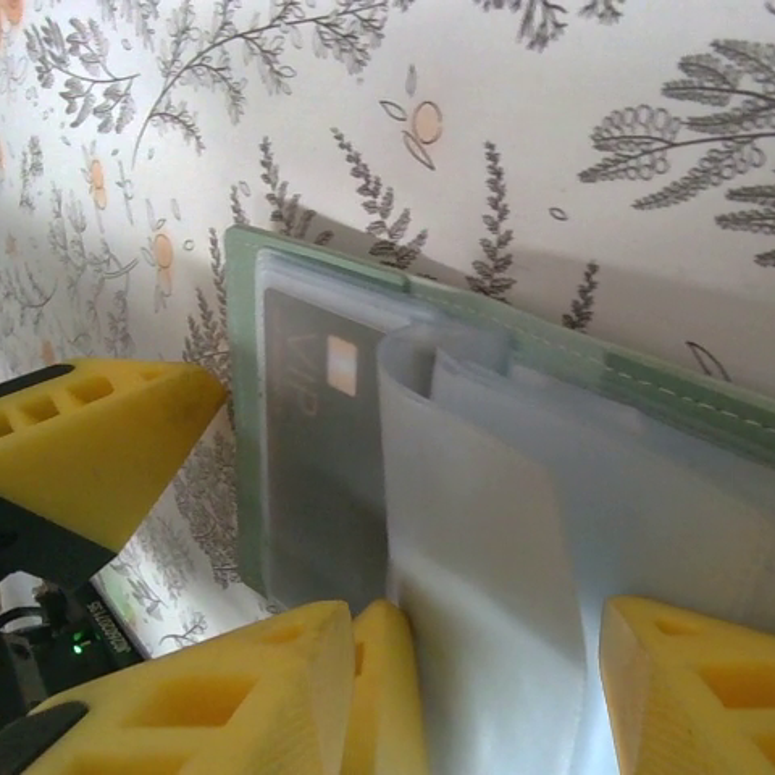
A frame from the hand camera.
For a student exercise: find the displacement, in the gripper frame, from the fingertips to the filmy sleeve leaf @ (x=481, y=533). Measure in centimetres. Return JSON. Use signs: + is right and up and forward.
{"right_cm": 0.1, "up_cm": 0.7, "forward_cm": 1.3}
